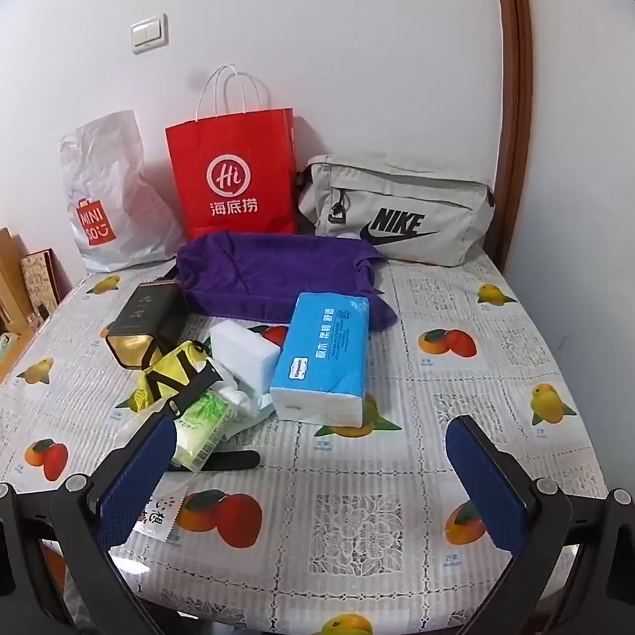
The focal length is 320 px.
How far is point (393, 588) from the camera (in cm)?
18.2
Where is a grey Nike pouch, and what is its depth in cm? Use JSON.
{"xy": [418, 214], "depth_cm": 51.2}
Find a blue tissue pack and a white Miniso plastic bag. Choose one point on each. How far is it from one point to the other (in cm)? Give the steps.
Blue tissue pack: at (318, 384), depth ≈ 28.7 cm
White Miniso plastic bag: at (123, 224), depth ≈ 50.3 cm
Difference across the image ≈ 43.8 cm
Depth difference = 50.3 − 28.7 = 21.6 cm
Total distance = √(difference across the image² + depth difference²) = √(43.8² + 21.6²) = 48.8 cm
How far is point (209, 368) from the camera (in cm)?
30.9
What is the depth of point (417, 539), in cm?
21.3
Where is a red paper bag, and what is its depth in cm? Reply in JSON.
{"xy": [234, 165], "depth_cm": 52.0}
